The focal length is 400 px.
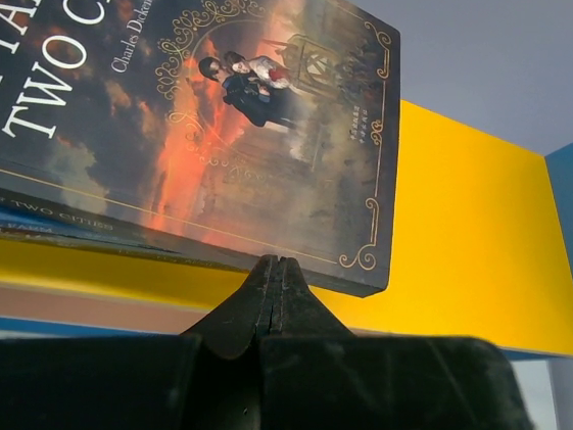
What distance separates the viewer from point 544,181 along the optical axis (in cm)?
38.8

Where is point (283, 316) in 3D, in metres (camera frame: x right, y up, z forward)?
(-0.001, -0.022, 0.088)

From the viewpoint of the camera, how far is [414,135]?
32.9cm

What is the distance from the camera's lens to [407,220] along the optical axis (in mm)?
294

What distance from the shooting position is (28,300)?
0.951 feet

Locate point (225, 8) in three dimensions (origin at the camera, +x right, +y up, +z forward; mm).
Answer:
(-27, 91, 177)

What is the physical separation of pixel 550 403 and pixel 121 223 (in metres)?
0.80

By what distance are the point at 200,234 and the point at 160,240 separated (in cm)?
1.5

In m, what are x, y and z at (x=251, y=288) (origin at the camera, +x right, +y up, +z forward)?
(-0.009, -0.020, 0.108)

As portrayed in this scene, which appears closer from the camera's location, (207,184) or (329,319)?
(329,319)

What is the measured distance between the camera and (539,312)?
12.64 inches

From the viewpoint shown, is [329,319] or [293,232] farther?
[293,232]

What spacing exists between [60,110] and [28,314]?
22.2 cm

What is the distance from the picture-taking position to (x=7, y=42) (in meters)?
0.13

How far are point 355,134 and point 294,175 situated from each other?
0.04 meters

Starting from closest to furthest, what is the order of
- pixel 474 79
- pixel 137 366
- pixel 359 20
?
1. pixel 137 366
2. pixel 359 20
3. pixel 474 79

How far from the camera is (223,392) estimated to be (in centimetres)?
5.0

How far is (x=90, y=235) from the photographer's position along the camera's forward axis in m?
0.14

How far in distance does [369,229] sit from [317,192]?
28 millimetres

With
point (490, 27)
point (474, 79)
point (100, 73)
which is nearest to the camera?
point (100, 73)

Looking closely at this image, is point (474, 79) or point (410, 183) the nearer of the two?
point (410, 183)

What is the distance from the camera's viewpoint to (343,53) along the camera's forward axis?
0.652ft

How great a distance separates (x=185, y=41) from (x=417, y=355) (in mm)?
165
